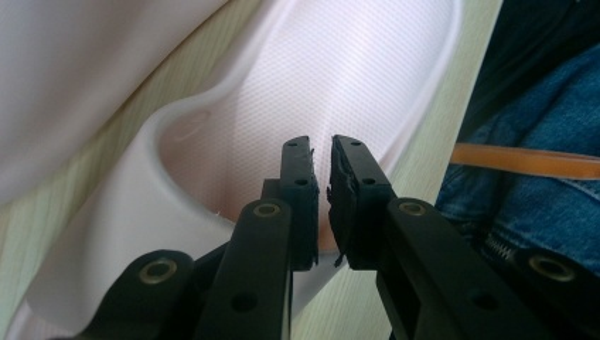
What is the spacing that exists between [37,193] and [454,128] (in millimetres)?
217

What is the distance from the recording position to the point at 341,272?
173mm

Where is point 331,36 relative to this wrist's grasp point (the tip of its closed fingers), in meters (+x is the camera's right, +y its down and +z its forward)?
(0.012, -0.064, 0.050)

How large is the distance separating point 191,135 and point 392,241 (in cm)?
11.3

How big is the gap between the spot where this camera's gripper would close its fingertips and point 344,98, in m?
0.067

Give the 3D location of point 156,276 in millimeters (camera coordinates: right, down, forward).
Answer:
(-28, 21, 59)

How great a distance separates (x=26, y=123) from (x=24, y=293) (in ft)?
0.279

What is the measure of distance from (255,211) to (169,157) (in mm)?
89

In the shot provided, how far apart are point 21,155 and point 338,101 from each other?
5.49 inches

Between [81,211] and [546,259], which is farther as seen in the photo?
[81,211]

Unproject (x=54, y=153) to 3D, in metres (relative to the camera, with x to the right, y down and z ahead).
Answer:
(-0.108, -0.007, 0.133)

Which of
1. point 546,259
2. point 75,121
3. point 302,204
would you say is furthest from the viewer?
point 75,121

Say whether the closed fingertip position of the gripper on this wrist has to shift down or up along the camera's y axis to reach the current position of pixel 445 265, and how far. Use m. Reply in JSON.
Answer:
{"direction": "down", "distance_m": 0.023}

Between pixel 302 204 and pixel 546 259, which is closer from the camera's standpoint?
pixel 546 259

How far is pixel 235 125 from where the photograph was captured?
0.509 feet

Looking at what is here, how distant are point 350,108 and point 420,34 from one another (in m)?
0.056

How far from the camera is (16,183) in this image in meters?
0.130

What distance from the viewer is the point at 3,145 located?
0.361 feet

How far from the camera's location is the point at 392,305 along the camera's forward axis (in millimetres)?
75

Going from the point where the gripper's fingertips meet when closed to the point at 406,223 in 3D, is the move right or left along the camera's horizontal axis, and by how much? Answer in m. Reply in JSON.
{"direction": "right", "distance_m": 0.020}

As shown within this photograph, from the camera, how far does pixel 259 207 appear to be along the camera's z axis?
80 millimetres

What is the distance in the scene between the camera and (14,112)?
0.343 ft

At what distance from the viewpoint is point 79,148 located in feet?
0.470

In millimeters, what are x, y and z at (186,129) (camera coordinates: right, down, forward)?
(-55, -20, 149)

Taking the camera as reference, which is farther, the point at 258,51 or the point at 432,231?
the point at 258,51

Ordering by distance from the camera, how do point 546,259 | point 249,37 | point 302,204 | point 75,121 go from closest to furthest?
1. point 546,259
2. point 302,204
3. point 75,121
4. point 249,37

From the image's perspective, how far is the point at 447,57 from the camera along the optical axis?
17.0 cm
